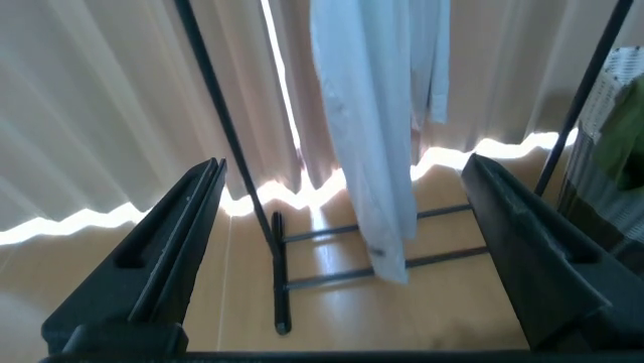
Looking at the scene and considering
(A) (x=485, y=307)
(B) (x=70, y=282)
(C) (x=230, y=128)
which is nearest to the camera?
(C) (x=230, y=128)

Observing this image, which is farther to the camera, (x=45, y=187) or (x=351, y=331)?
(x=45, y=187)

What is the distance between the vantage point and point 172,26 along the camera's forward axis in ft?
2.551

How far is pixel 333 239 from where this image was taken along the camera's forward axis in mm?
1018

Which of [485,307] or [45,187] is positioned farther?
[45,187]

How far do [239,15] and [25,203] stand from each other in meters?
1.008

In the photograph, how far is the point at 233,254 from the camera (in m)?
1.035

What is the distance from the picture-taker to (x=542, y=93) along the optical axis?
101.6 centimetres

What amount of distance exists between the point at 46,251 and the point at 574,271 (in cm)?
150.9

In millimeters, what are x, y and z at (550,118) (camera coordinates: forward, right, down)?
(1090, 784, -202)

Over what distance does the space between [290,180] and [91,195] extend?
2.259 feet

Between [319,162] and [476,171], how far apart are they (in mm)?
954

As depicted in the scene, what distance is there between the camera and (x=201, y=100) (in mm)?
912

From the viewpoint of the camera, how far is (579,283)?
0.302 feet

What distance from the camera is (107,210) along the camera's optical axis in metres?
1.182

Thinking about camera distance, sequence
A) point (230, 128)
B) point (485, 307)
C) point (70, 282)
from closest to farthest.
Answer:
1. point (230, 128)
2. point (485, 307)
3. point (70, 282)

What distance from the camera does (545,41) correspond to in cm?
91.3

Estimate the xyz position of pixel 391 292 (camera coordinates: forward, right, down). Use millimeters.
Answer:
(872, 197, 304)

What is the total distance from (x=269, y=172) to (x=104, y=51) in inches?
22.87

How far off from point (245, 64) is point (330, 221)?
540 mm

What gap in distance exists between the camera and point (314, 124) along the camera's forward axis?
988mm

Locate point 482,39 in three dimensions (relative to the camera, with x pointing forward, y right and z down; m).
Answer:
(0.894, 0.452, -0.382)

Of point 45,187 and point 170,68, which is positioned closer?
point 170,68
